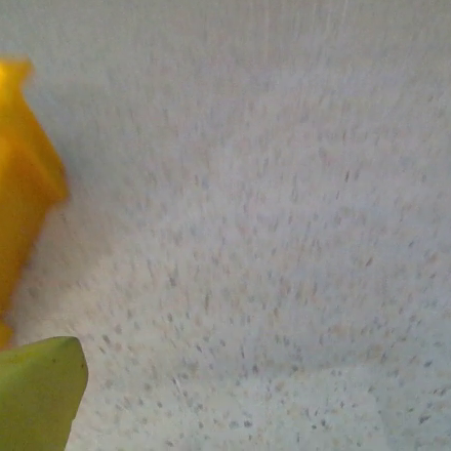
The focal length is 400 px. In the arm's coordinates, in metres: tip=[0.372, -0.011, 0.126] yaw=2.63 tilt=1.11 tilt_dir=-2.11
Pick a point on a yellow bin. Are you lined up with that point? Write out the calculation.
Yellow bin: at (4, 166)
Where the gripper would land, going straight down: (271, 433)
Gap right in the picture ≈ -0.130 m
Gap up in the picture ≈ 0.103 m
Picture right, in the arm's axes = (cos(yaw), sin(yaw)) = (cos(2.63), sin(2.63)) = (-0.872, 0.490)
Picture up, in the arm's axes = (-sin(yaw), cos(yaw)) = (-0.490, -0.872)
Move = gap right · picture right + gap up · picture up = -0.130 · (-0.872, 0.490) + 0.103 · (-0.490, -0.872) = (0.063, -0.154) m
New position = tip + move = (0.372, -0.011) + (0.063, -0.154) = (0.435, -0.165) m
Distance to move = √(0.063² + (-0.154)²) = 0.166 m
Lined up (within 0.02 m)? 0.166 ≥ 0.02, so no
